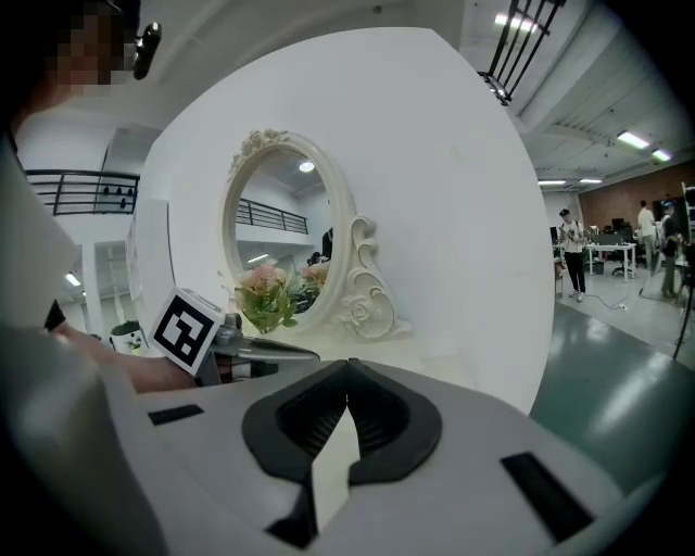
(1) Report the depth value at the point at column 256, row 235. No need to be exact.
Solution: 23 inches
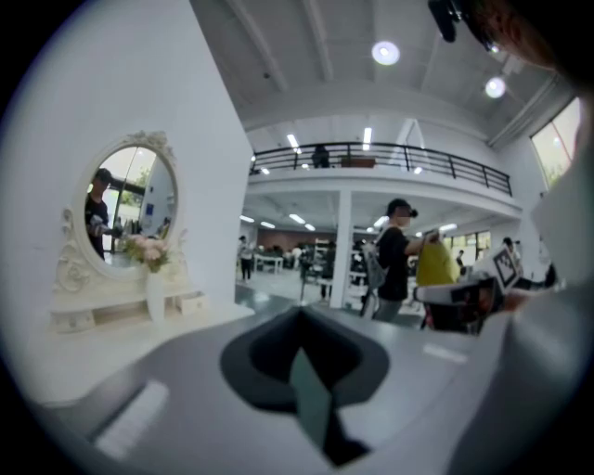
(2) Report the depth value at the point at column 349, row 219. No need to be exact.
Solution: 102 inches
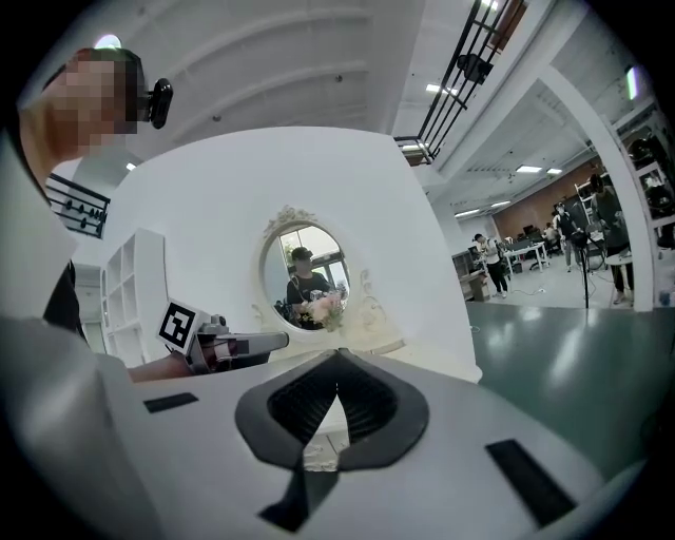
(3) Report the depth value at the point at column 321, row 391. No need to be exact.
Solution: 3 inches
